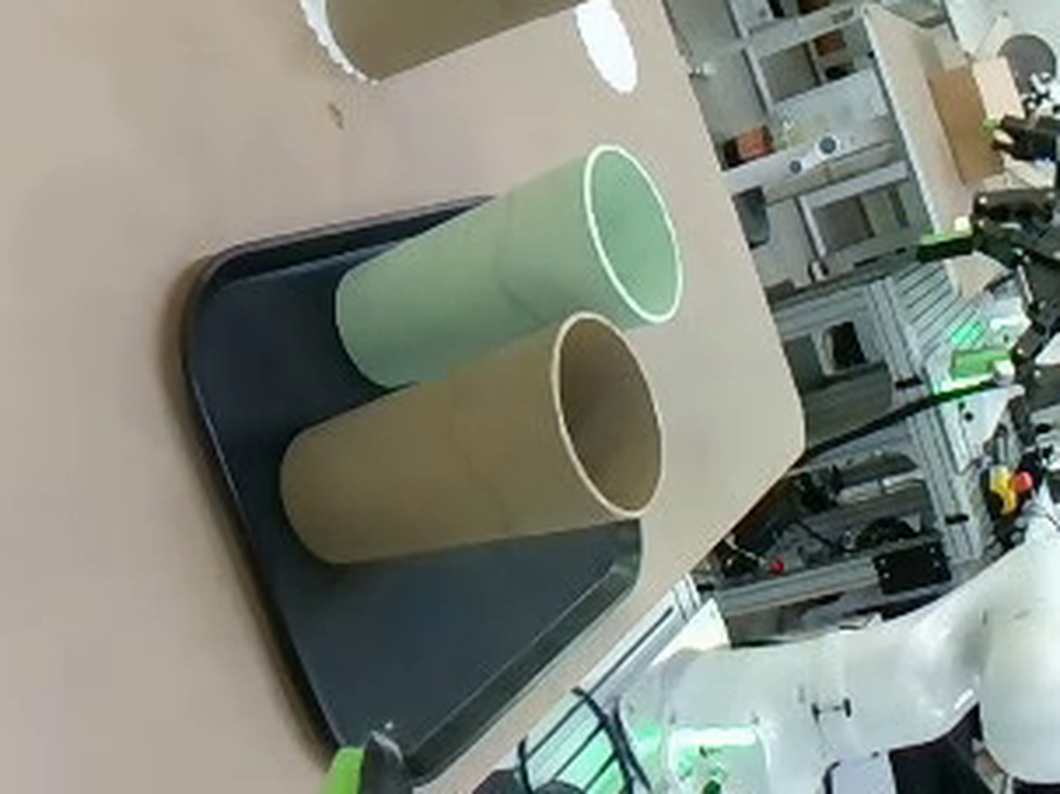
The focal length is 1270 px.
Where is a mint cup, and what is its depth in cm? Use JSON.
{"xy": [582, 239], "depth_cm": 55.3}
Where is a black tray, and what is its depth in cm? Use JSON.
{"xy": [411, 648], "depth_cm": 61.1}
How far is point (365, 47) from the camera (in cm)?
68.9
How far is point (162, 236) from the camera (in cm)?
53.1
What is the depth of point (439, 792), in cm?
58.5
